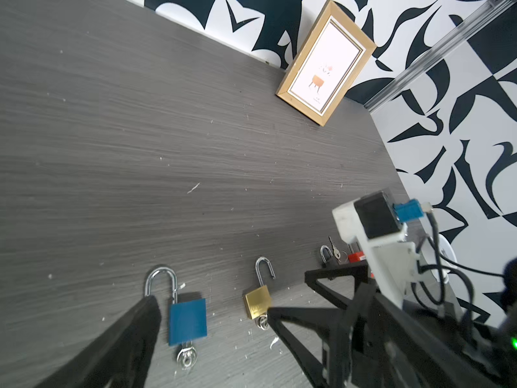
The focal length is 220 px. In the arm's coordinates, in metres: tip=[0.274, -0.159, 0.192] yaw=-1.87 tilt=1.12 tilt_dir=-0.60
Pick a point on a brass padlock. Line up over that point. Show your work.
Brass padlock: at (257, 304)
Going straight down, the gripper lands at: (171, 325)
Error right in the image ≈ 0.101 m
Error up in the image ≈ 0.022 m
Image right, in the arm's axes = (cos(yaw), sin(yaw)) = (cos(-1.87), sin(-1.87)) = (-0.295, -0.956)
Image up, in the arm's axes = (-sin(yaw), cos(yaw)) = (0.956, -0.295)
Move = error right × image right + error up × image up = 0.101 × (-0.295, -0.956) + 0.022 × (0.956, -0.295) = (-0.009, -0.103) m
Goal = tip + move = (0.274, -0.159) + (-0.009, -0.103) = (0.265, -0.262) m
Distance to move = √((-0.009)² + (-0.103)²) = 0.103 m
Lined up to begin with (within 0.02 m)? 0.103 ≥ 0.02, so no
